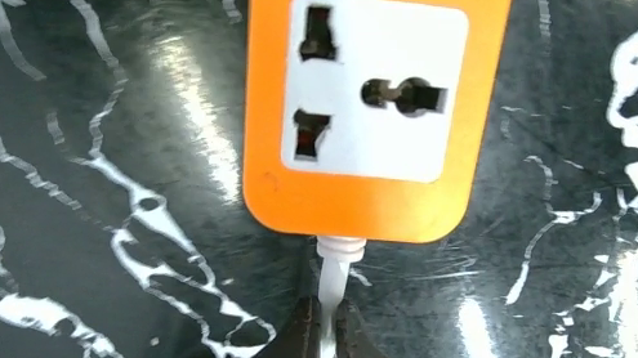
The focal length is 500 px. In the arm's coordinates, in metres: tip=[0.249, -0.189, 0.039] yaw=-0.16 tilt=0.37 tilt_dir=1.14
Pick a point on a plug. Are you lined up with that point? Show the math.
Plug: pixel (374, 62)
Where the gripper would land: (330, 314)
Offset right in the image ≈ 0.006 m
Offset up in the image ≈ 0.074 m
Image right, in the arm's axes = (cos(yaw), sin(yaw)) = (cos(-0.16), sin(-0.16)) = (0.987, -0.159)
Image up, in the arm's axes = (-sin(yaw), cos(yaw)) = (0.159, 0.987)
Move = offset right × image right + offset up × image up = 0.006 × (0.987, -0.159) + 0.074 × (0.159, 0.987) = (0.018, 0.072) m
Goal = tip + move = (0.249, -0.189) + (0.018, 0.072) = (0.267, -0.117) m
Distance to move = √(0.018² + 0.072²) = 0.074 m
Lined up (within 0.02 m)? 0.074 ≥ 0.02, so no
